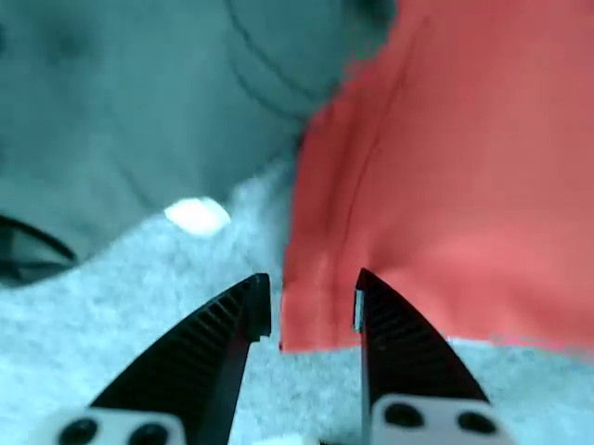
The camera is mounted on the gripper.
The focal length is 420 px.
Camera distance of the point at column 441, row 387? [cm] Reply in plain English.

The point at column 441, row 387 sits about 8.2 cm away.

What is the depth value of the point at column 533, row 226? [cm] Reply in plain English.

Approximately 12.9 cm.

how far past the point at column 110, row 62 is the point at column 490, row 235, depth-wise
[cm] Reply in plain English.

Looks like 4.4 cm.

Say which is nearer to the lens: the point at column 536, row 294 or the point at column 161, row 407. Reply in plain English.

The nearer one is the point at column 161, row 407.

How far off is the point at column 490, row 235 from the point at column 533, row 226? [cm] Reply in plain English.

My estimate is 1.3 cm.

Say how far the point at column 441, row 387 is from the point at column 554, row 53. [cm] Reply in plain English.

Roughly 8.0 cm.

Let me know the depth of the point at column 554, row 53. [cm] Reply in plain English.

About 9.9 cm from the camera.

